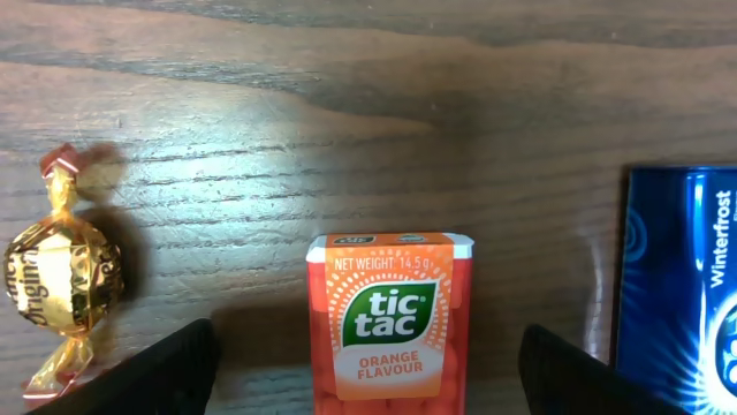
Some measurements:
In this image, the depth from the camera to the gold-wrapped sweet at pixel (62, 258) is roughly 83 mm.
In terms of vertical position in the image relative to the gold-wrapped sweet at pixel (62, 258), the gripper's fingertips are further down.
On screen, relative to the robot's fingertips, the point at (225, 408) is lower.
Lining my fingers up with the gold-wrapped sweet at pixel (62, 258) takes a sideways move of 67 mm to the left.
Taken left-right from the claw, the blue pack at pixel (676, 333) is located 75 mm to the right.
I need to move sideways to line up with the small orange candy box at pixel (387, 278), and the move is 6 mm to the right.
